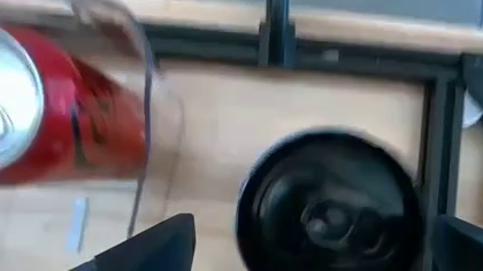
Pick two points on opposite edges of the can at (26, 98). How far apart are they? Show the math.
Actual size ≈ 5.8 cm
Edge pixels: (26, 28), (26, 182)
Size in pixels = 182 - 28 = 154 px
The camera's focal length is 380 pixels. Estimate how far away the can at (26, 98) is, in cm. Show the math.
Depth = focal length · actual size / size in pixels = 380 · 5.8 / 154 = 14.3 cm
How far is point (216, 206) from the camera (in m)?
0.26
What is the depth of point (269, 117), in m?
0.26
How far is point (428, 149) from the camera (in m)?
0.25
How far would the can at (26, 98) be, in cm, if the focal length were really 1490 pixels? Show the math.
Depth = focal length · actual size / size in pixels = 1490 · 5.8 / 154 = 56.1 cm
